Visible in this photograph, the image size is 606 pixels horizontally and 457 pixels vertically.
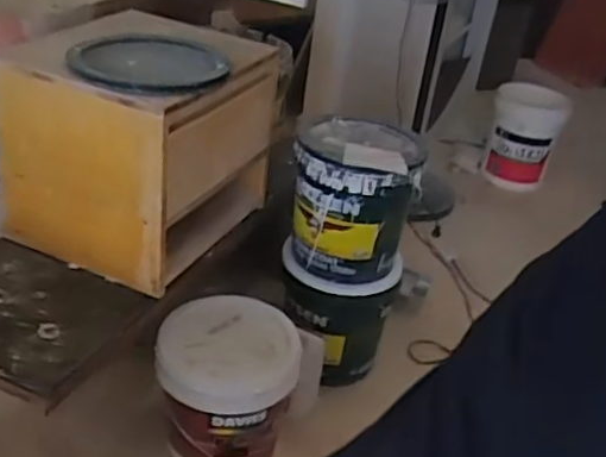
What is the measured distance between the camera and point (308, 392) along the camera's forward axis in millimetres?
1838

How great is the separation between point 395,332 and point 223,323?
70.2cm

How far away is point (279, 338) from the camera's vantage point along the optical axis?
1.54 meters

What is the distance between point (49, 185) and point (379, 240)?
0.73m

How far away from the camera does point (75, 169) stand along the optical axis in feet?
4.63

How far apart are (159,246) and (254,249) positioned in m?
0.68

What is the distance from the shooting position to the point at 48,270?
1453 millimetres

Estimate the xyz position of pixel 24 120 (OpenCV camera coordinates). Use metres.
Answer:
(-0.545, -0.210, 1.399)

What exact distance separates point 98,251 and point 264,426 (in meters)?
0.51

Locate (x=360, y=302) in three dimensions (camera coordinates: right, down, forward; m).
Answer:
(0.137, 0.177, 1.714)

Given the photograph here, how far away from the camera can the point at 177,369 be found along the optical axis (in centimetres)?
142.8

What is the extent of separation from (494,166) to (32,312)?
2031mm

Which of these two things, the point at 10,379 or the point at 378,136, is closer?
the point at 10,379

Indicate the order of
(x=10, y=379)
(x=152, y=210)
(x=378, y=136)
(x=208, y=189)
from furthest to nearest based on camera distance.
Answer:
(x=378, y=136), (x=208, y=189), (x=152, y=210), (x=10, y=379)

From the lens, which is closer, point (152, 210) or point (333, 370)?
point (152, 210)

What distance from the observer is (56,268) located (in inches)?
57.67

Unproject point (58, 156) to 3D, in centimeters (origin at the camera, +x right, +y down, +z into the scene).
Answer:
(-48.1, -14.1, 140.9)

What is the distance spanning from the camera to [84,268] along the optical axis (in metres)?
1.47

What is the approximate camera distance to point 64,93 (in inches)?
51.42

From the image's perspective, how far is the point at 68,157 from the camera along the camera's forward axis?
4.590ft

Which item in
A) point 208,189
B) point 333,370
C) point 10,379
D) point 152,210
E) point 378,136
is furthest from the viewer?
point 333,370

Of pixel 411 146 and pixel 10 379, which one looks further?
pixel 411 146

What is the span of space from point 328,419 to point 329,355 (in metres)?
0.26
